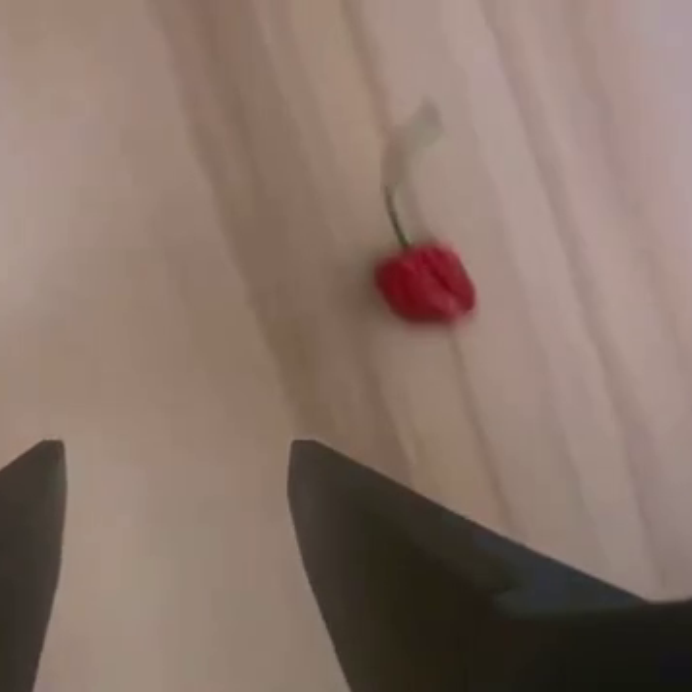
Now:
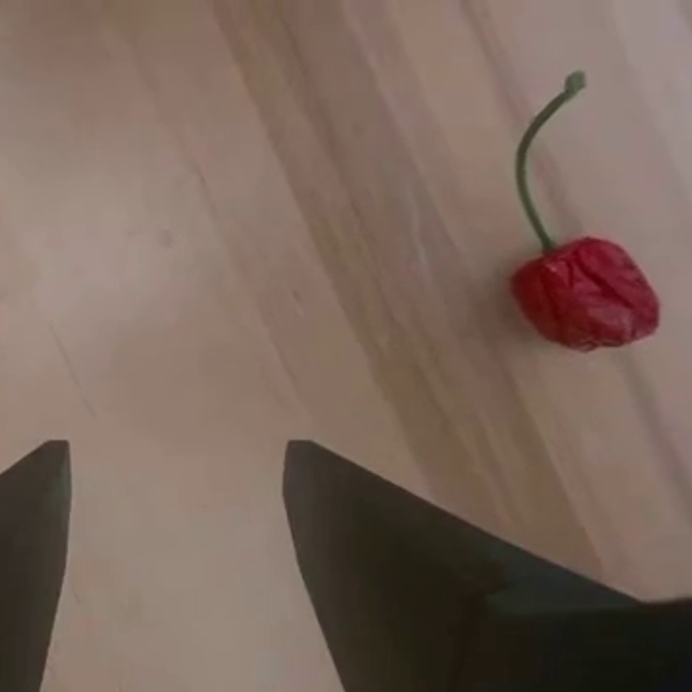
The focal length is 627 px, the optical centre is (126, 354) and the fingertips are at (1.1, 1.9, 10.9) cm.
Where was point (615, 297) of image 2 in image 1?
[447, 288]
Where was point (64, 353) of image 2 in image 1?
out of view
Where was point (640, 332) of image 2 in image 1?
[460, 313]
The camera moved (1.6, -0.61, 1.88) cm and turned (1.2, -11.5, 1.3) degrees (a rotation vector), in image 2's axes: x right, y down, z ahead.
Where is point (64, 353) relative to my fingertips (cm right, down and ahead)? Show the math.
Same point in image 1: out of view, so can't triangulate
Estimated depth ≈ 16.7 cm
Right of the camera = (x - centre x) * depth / focal length = (64 - 126) * 16.7 / 627 = -1.7 cm
Down from the camera = (y - centre y) * depth / focal length = (353 - 354) * 16.7 / 627 = 0.0 cm
Offset = (right, down, depth) - fingertips = (-1.7, 0.0, 16.7) - (1.1, 1.9, 10.9) = (-2.8, -1.9, 5.8) cm
Is that point where the fingertips would close? no
